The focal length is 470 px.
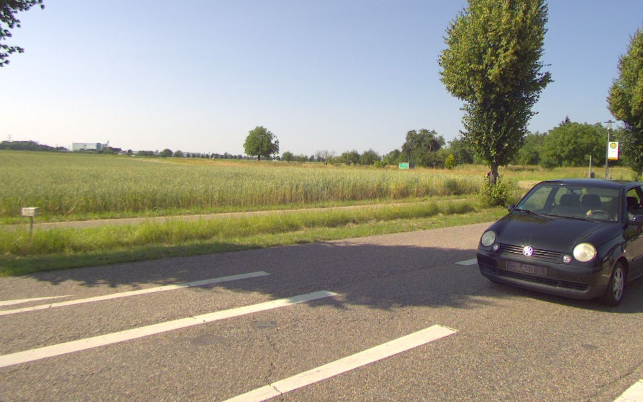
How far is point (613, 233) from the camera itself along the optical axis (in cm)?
560

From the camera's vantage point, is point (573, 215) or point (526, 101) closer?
point (573, 215)

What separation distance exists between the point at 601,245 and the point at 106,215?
41.4 ft

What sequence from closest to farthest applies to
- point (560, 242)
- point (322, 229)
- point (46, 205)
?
point (560, 242), point (322, 229), point (46, 205)

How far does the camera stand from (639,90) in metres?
31.0

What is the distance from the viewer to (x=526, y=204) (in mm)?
6850

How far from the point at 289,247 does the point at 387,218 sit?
686 centimetres

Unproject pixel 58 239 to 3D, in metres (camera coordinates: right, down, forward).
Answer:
(-5.01, 0.70, 8.96)

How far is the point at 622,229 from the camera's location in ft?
19.2

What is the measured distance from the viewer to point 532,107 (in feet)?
62.8

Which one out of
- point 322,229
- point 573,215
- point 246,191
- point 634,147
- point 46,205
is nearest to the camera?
point 573,215

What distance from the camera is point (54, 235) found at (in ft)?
29.3

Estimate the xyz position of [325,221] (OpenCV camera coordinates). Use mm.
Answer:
(106, 571, 13772)

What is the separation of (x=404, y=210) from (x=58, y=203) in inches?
429

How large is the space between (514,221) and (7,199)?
13371 millimetres

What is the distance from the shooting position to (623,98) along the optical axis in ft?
104

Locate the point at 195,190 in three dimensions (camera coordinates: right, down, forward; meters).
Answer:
(-4.54, -0.39, 16.90)

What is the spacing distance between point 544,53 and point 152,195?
16501 mm

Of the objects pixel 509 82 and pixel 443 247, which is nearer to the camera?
pixel 443 247

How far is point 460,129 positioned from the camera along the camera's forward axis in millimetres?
20094

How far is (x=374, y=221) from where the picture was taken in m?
14.6

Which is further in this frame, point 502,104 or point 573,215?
point 502,104

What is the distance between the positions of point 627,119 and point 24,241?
3580cm
